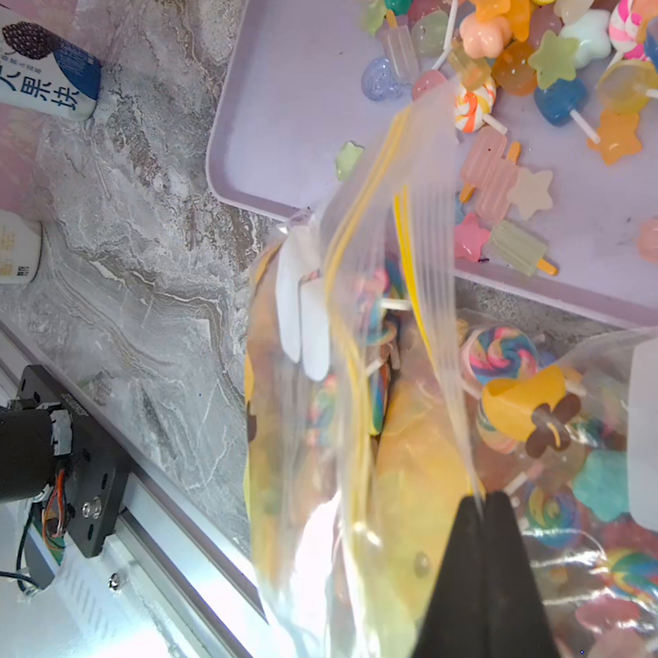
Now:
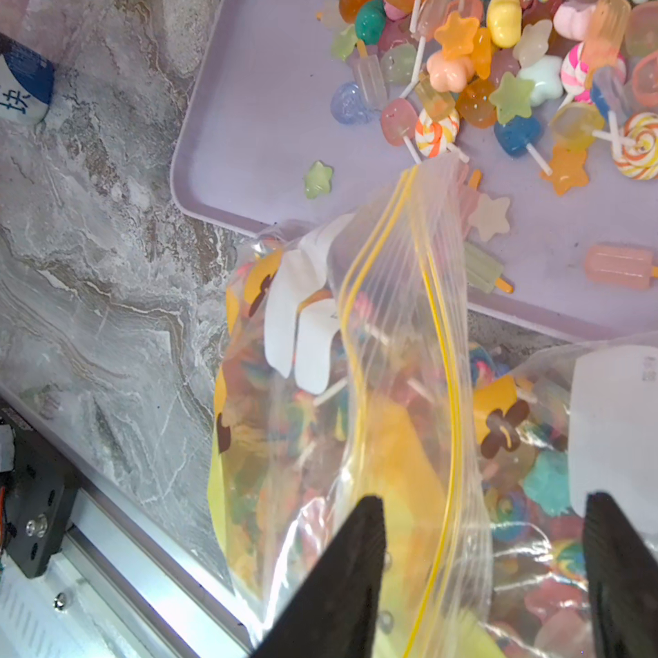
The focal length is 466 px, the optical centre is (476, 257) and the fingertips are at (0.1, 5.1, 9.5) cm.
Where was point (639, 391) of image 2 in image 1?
out of view
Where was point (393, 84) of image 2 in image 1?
[425, 55]
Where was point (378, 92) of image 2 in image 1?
[409, 64]
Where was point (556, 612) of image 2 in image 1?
[612, 630]
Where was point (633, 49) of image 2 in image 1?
out of view
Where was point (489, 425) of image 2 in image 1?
[534, 421]
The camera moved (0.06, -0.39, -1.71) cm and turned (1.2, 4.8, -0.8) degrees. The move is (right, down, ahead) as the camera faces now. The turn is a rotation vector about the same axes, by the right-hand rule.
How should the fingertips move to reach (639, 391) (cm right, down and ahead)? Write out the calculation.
Same point in image 1: out of view, so can't triangulate
Depth by eye: about 14.8 cm
Right of the camera: about 5.2 cm
Down from the camera: about 4.0 cm
Offset = (right, down, depth) - fingertips = (5.2, 4.0, 14.8) - (0.1, 5.1, 9.5) = (5.1, -1.1, 5.3) cm
Between the fingers? no
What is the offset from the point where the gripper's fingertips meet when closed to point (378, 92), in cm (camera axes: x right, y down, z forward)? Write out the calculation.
Same point in image 1: (409, 64)
Lens distortion: small, but non-square pixels can throw off triangulation
Depth by eye: about 26.0 cm
Right of the camera: about -5.5 cm
Down from the camera: about -8.6 cm
Offset = (right, down, depth) - fingertips = (-5.5, -8.6, 26.0) - (0.1, 5.1, 9.5) = (-5.6, -13.7, 16.5) cm
Between the fingers? no
